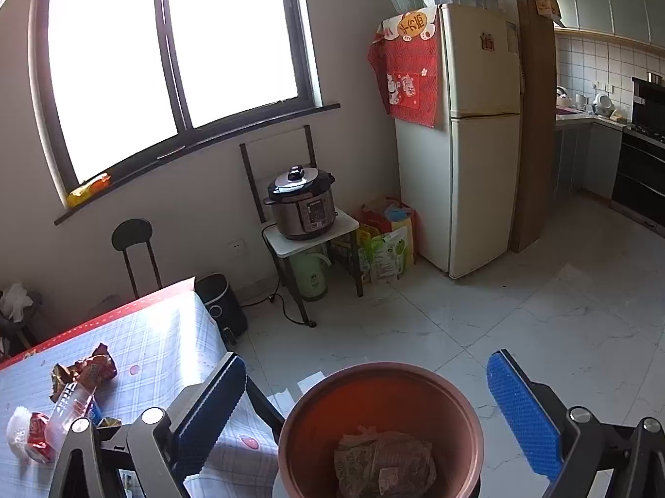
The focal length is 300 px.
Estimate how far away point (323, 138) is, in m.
1.48
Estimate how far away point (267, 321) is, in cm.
153.2
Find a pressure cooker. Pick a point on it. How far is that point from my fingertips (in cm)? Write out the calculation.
Where the fingertips would meet: pixel (366, 350), depth ~ 12.9 cm
Pressure cooker: pixel (300, 202), depth ~ 117.0 cm
Ahead = object depth - fingertip depth = 117.0 - 12.9 = 104.1 cm
Right of the fingertips ~ -25.7 cm
Down from the fingertips ~ -29.9 cm
Total distance = sqrt(ahead**2 + right**2 + down**2) = sqrt(104.1**2 + (-25.7)**2 + (-29.9)**2) = 111.3 cm
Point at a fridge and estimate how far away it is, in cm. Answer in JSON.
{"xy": [468, 139], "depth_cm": 115.3}
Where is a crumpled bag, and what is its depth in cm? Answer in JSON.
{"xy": [385, 472], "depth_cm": 43.2}
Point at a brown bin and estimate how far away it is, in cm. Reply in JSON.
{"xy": [380, 445], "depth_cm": 47.3}
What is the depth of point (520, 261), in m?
1.67
